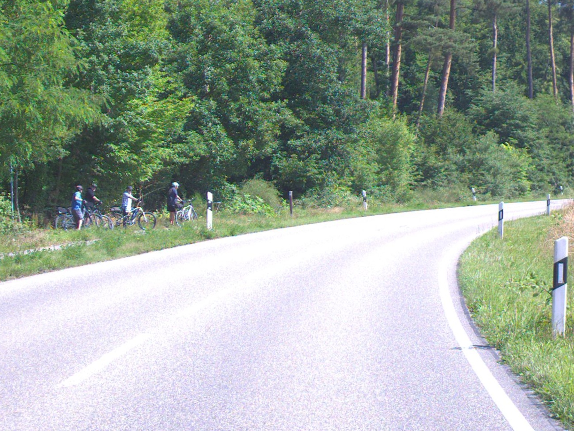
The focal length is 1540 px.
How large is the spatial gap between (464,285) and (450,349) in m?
8.21

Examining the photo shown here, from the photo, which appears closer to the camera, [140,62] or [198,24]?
[140,62]

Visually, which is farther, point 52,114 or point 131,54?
point 131,54

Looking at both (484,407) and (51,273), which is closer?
(484,407)

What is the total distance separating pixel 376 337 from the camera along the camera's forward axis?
15.0 metres

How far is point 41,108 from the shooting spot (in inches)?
1569

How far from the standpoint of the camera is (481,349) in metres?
14.1

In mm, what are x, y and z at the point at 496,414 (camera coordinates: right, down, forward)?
(1390, 1311, 10215)

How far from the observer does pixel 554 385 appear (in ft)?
36.1

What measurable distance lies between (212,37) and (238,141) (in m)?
5.00

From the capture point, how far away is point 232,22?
68.0m

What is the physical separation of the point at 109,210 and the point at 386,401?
4255 cm

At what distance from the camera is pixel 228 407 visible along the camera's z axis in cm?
1025

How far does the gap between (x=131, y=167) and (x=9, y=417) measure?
50.1m

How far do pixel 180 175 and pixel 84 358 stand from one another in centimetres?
5304

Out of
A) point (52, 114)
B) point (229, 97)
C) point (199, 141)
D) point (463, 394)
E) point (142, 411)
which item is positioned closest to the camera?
point (142, 411)

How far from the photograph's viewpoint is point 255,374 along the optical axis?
12.0m

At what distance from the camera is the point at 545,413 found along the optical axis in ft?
33.7

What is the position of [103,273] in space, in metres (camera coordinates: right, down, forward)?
(-2.84, 0.89, 23.77)

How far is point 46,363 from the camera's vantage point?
1238 centimetres

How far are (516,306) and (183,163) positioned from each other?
48806mm

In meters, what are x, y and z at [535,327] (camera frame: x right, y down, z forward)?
(2.36, 1.06, 14.57)

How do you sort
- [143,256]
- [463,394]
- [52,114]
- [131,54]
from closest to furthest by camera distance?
[463,394] → [143,256] → [52,114] → [131,54]
